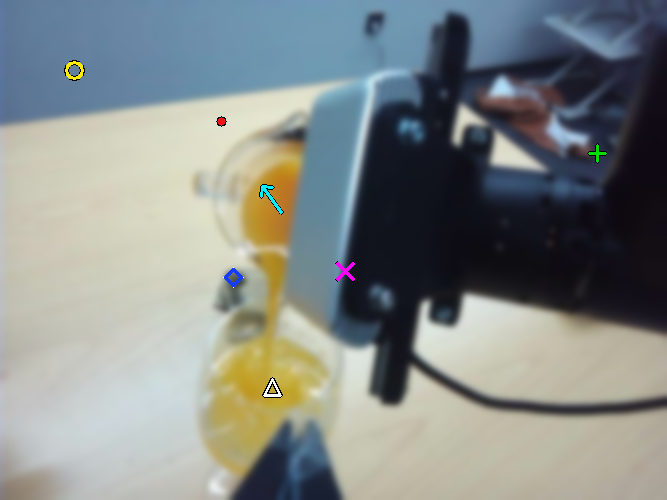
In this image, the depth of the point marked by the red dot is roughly 709 millimeters.
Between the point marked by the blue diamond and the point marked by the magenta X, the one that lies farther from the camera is the point marked by the blue diamond.
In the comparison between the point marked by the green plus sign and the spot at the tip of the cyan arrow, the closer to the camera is the spot at the tip of the cyan arrow.
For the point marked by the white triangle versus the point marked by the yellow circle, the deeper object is the point marked by the yellow circle.
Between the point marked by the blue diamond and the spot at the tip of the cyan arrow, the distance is 257 millimeters.
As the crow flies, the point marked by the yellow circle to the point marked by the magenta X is 1889 millimeters.
